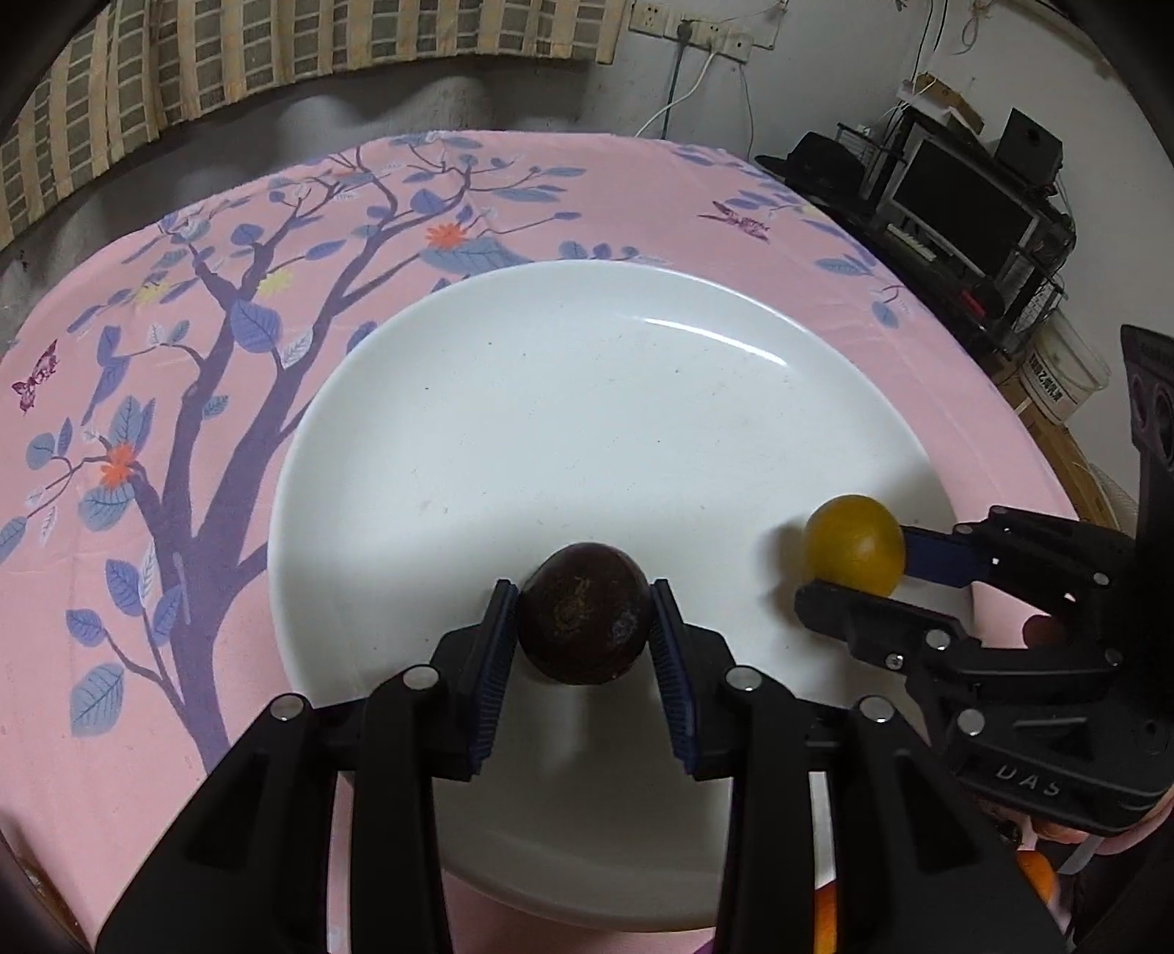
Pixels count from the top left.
At which pixel can you see a yellow fruit, and how far away, in centimetres?
=> (853, 545), 11.8 cm
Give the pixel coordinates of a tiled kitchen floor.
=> This photo doesn't show any tiled kitchen floor.
i need the depth for the dark purple-brown fruit
Measure in centimetres.
=> It's about 10.5 cm away.
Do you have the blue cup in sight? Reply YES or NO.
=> NO
